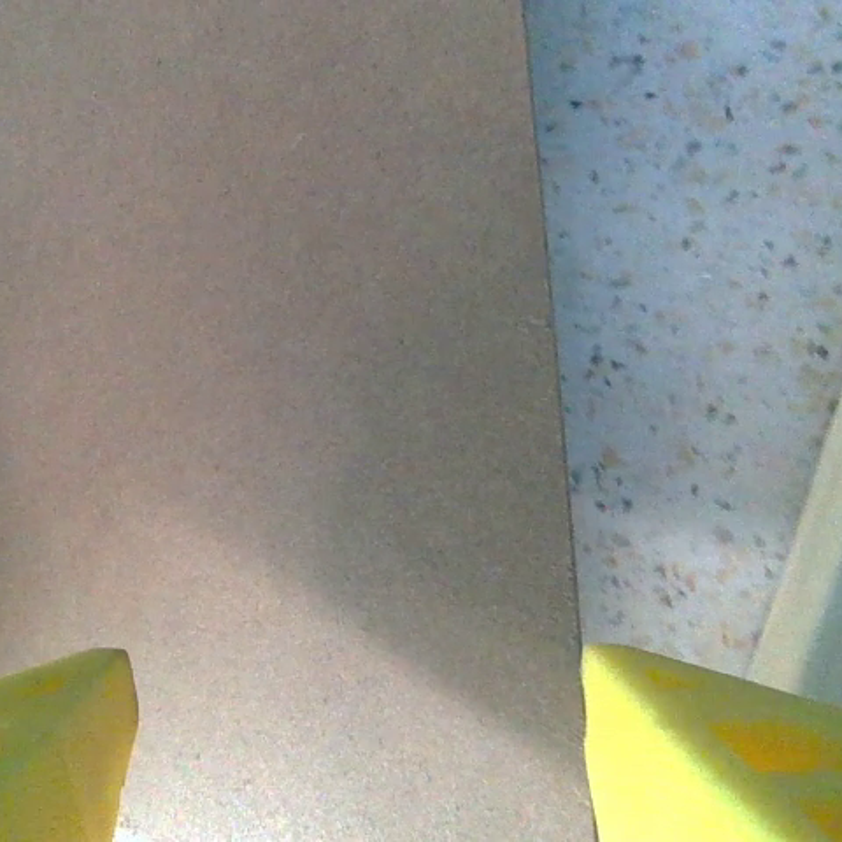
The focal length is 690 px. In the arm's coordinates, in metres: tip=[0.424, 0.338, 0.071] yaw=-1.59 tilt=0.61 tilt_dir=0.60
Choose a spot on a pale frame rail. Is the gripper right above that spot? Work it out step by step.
Pale frame rail: at (821, 534)
Spot straight below the gripper: (437, 607)
Offset right in the image ≈ 0.067 m
Offset up in the image ≈ 0.016 m
Image right, in the arm's axes = (cos(yaw), sin(yaw)) = (cos(-1.59), sin(-1.59)) = (-0.019, -1.000)
Image up, in the arm's axes = (-sin(yaw), cos(yaw)) = (1.000, -0.019)
Move = offset right · image right + offset up · image up = 0.067 · (-0.019, -1.000) + 0.016 · (1.000, -0.019) = (0.015, -0.067) m
Target = tip + move = (0.424, 0.338) + (0.015, -0.067) = (0.439, 0.271) m
Length of the move = √(0.015² + (-0.067)²) = 0.069 m
Lined up (within 0.02 m)? 0.069 ≥ 0.02, so no
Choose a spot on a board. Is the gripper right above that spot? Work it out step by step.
Board: at (214, 353)
Spot straight below the gripper: (437, 607)
Offset right in the image ≈ -0.049 m
Offset up in the image ≈ 0.053 m
Image right, in the arm's axes = (cos(yaw), sin(yaw)) = (cos(-1.59), sin(-1.59)) = (-0.019, -1.000)
Image up, in the arm's axes = (-sin(yaw), cos(yaw)) = (1.000, -0.019)
Move = offset right · image right + offset up · image up = -0.049 · (-0.019, -1.000) + 0.053 · (1.000, -0.019) = (0.054, 0.048) m
Target = tip + move = (0.424, 0.338) + (0.054, 0.048) = (0.478, 0.386) m
Length of the move = √(0.054² + 0.048²) = 0.072 m
Lined up (within 0.02 m)? 0.072 ≥ 0.02, so no
